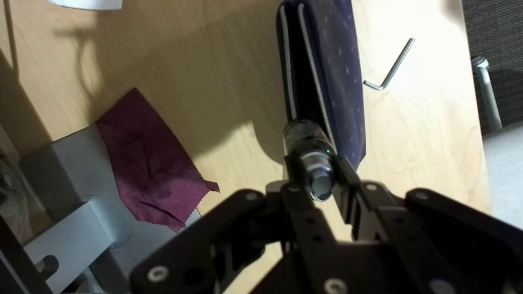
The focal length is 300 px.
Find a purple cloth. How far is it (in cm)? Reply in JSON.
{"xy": [162, 186], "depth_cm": 37.6}
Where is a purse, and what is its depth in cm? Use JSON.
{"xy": [315, 21], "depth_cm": 19.5}
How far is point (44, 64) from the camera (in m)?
0.36
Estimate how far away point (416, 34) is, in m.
0.30
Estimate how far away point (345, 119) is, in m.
0.23
